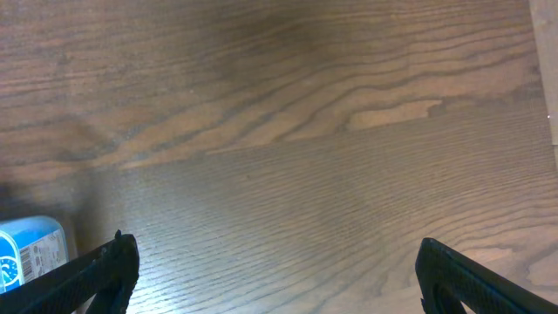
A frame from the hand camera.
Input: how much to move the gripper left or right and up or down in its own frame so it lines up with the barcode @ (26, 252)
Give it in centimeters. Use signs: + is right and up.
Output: [-17.5, -7.1]
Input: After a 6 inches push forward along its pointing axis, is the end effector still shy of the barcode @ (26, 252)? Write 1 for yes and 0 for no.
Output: 0
